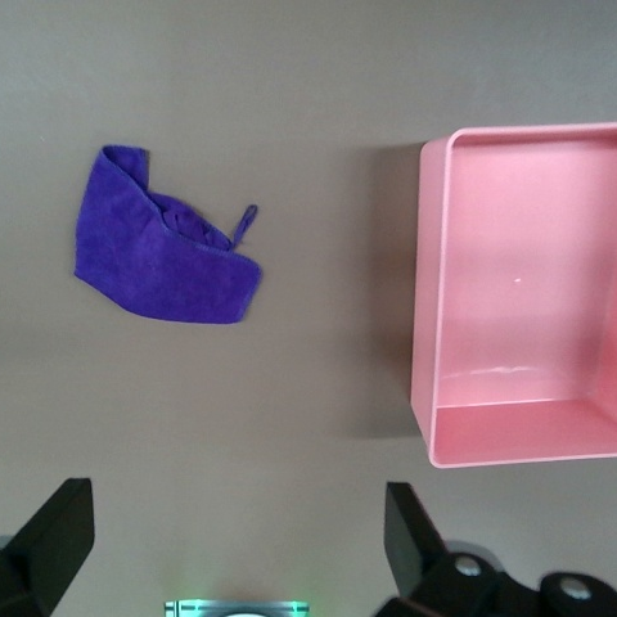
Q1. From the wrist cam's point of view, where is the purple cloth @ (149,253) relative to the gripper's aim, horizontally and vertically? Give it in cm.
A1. 11.2 cm left and 7.7 cm up

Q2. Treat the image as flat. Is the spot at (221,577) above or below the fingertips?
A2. below

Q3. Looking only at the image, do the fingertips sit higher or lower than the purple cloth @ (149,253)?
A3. lower

